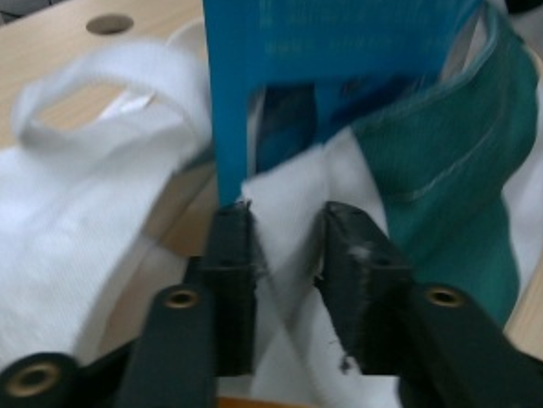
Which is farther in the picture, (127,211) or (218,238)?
(127,211)

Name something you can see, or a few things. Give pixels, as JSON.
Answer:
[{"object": "blue packet", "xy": [326, 33]}]

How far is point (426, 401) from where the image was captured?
0.07 m

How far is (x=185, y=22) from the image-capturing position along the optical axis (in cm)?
42.4

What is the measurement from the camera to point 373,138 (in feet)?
0.46

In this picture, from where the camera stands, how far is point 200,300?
70 millimetres

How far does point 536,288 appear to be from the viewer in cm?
23.4

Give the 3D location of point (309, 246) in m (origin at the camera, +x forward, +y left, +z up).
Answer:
(0.112, -0.011, -0.012)

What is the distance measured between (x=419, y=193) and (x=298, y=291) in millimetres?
70

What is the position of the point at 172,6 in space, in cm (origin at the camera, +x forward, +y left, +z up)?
(44.8, 11.3, 22.5)

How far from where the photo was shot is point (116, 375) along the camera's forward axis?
0.07m

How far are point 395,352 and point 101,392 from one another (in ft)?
0.18

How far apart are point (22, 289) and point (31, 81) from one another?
0.940 feet

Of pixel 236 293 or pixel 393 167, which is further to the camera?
pixel 393 167

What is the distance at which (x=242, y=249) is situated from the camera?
8.2 centimetres

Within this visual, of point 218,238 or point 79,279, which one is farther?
point 79,279

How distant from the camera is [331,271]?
9.6cm

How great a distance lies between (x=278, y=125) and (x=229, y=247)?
0.229ft
